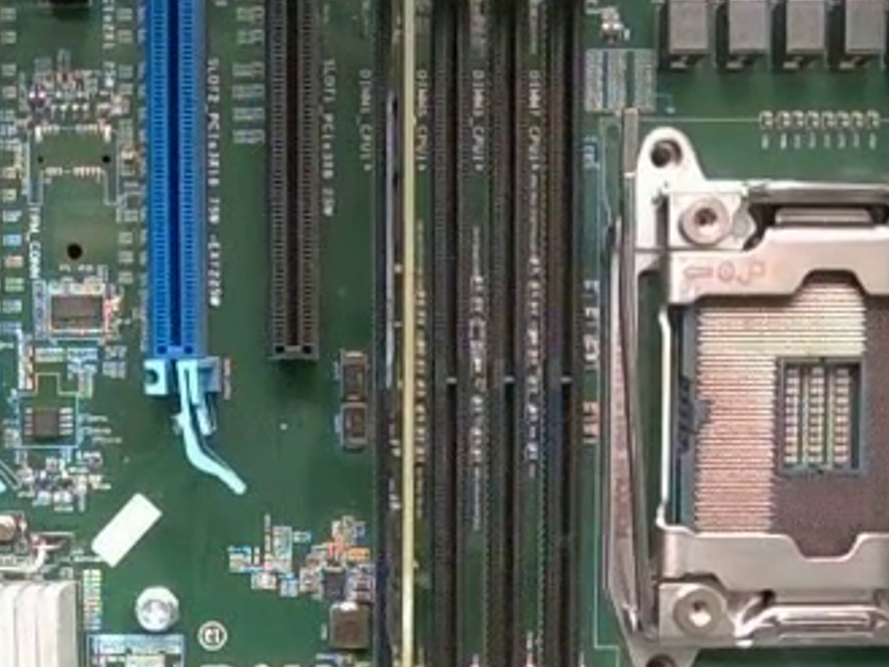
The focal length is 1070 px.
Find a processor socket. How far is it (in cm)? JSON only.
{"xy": [814, 460], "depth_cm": 19.6}
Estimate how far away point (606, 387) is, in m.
0.197
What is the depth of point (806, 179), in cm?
19.6
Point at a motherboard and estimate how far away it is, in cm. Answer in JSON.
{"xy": [406, 225], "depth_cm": 19.2}
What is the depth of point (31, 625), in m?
0.191
